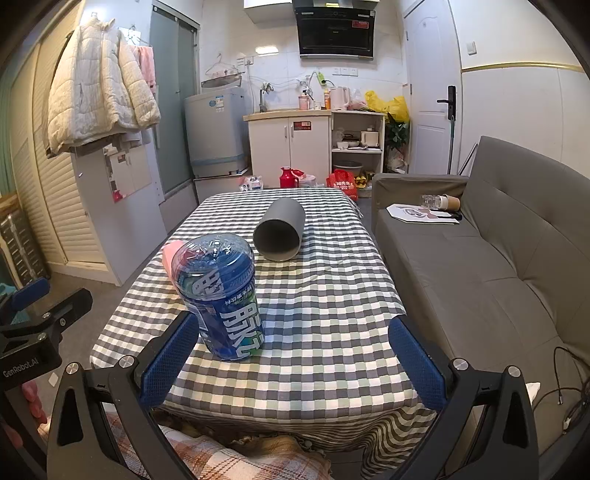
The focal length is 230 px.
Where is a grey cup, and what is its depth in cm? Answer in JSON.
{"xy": [280, 230], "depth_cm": 39.4}
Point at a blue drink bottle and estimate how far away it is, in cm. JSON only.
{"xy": [221, 295], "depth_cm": 15.8}
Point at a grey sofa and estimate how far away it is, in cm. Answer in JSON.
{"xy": [479, 273], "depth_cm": 56.6}
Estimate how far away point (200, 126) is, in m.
1.661
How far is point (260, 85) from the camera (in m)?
1.844
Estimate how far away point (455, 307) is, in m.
0.471
